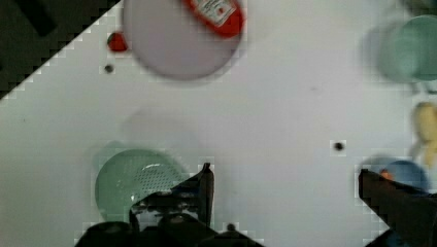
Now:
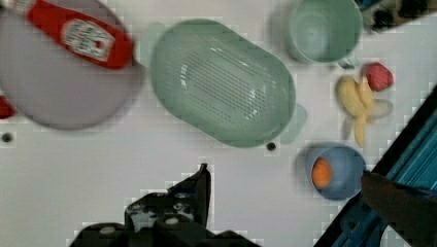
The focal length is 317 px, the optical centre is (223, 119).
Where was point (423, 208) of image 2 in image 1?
on the gripper
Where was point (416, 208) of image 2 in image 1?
on the gripper
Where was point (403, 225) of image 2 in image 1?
on the gripper
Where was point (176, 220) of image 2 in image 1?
on the gripper
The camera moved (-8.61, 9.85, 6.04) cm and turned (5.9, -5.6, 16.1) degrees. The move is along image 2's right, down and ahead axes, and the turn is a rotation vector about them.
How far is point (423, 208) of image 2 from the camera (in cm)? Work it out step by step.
Same point in image 1: it moves with the camera, so can't triangulate
Estimated depth ≈ 12.1 cm
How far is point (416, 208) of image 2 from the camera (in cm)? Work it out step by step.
Same point in image 1: it moves with the camera, so can't triangulate
Estimated depth ≈ 12.4 cm
